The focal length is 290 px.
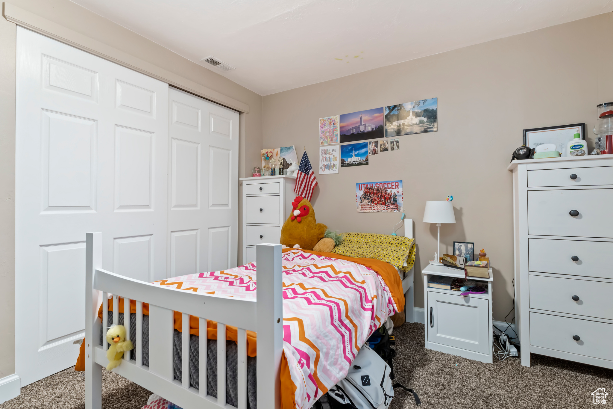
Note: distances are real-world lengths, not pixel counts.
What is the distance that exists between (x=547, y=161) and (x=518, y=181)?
0.19 metres

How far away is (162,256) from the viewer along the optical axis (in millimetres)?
2479

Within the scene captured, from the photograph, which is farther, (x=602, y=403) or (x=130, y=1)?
(x=130, y=1)

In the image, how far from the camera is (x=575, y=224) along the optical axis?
1.77 m

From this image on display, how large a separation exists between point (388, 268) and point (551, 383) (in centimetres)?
110

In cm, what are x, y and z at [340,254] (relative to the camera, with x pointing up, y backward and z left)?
(-41, -242, -28)

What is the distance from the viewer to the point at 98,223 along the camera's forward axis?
2.05 metres

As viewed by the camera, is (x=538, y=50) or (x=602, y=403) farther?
(x=538, y=50)

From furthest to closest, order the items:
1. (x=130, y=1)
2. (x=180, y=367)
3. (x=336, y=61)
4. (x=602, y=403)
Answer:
(x=336, y=61) > (x=130, y=1) > (x=602, y=403) > (x=180, y=367)

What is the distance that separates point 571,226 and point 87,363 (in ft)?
8.97

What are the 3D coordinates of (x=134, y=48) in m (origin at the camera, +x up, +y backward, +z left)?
(1.21, -2.27, 1.33)

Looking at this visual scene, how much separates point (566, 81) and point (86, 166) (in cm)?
348

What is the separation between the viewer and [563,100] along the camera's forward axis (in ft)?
7.05

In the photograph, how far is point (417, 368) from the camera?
1871 millimetres

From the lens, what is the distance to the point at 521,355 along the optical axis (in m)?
1.92

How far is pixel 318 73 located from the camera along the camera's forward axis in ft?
9.77

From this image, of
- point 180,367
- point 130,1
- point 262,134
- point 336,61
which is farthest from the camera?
point 262,134

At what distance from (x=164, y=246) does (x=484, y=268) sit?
2488 mm

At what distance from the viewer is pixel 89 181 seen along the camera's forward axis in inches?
79.3

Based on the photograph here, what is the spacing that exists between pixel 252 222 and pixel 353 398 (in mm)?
2079

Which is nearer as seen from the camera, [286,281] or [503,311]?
[286,281]

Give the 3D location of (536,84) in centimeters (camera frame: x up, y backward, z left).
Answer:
(91, -223, -176)

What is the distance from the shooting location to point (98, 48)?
2033mm
